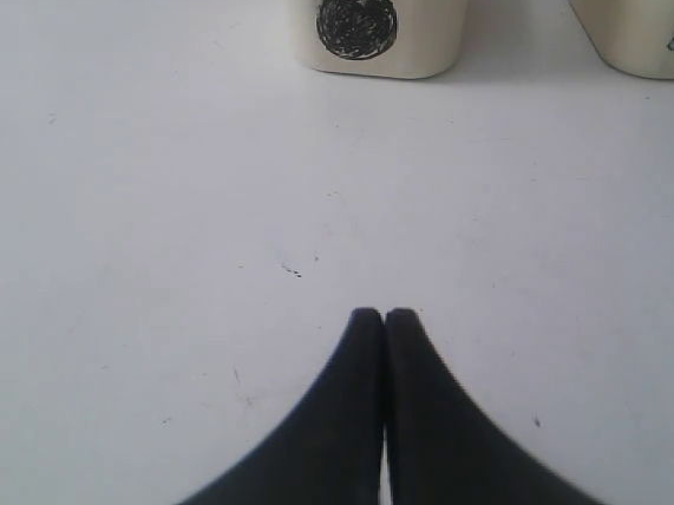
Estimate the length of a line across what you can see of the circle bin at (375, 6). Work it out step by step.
Real size ≈ 14.8 cm
Edge pixels: (285, 8), (465, 8)
Size in the image = 465 − 285 = 180 px
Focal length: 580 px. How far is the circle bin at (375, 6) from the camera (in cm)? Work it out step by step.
Distance = focal length × real size ÷ size in the image = 580 × 14.8 ÷ 180 = 47.7 cm
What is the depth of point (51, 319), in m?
0.298
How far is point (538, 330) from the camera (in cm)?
29.9
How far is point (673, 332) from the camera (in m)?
0.301
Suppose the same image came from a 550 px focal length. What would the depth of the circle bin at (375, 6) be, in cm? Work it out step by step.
Distance = focal length × real size ÷ size in the image = 550 × 14.8 ÷ 180 = 45.2 cm
